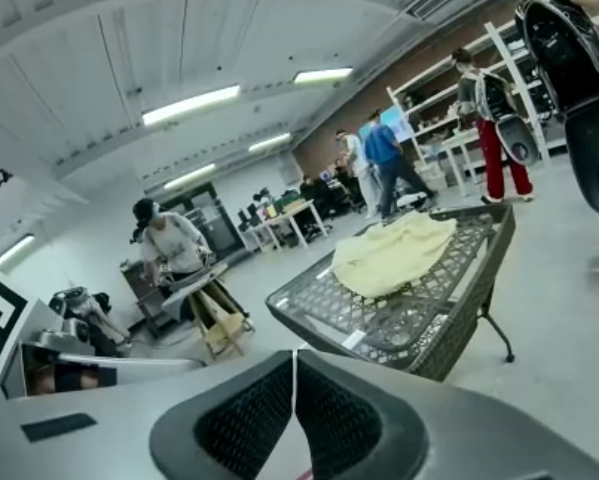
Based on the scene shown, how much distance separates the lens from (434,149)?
341.4cm

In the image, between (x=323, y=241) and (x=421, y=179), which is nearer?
(x=421, y=179)

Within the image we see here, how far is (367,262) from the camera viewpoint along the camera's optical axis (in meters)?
0.663

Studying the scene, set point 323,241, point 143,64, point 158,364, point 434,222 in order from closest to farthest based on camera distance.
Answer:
1. point 158,364
2. point 434,222
3. point 143,64
4. point 323,241

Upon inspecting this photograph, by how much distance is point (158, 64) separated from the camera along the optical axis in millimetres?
1738

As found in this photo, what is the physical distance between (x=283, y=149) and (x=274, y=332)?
527.9 cm

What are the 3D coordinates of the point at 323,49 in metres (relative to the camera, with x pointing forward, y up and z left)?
(2.883, 2.958, -0.381)

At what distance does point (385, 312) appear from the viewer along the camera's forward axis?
0.433 meters

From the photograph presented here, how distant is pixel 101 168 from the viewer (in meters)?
2.819

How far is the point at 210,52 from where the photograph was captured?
201.6 centimetres

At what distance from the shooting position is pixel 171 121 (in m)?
2.540

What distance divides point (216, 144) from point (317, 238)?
3043 mm

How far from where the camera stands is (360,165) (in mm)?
3633

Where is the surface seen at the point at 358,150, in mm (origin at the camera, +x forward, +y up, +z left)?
(3632, 1520, -1015)

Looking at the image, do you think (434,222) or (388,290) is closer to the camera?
(388,290)

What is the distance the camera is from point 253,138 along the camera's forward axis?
511.6 centimetres

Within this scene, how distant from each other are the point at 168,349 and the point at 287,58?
14.161ft

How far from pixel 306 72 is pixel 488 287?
362.9cm

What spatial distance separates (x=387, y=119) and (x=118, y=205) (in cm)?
530.6

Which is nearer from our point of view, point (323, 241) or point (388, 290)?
point (388, 290)

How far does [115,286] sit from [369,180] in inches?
186.79

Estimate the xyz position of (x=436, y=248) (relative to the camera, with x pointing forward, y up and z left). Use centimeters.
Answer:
(50.9, -2.2, -33.8)

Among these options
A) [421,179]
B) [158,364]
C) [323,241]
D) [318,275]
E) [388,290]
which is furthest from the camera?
[323,241]
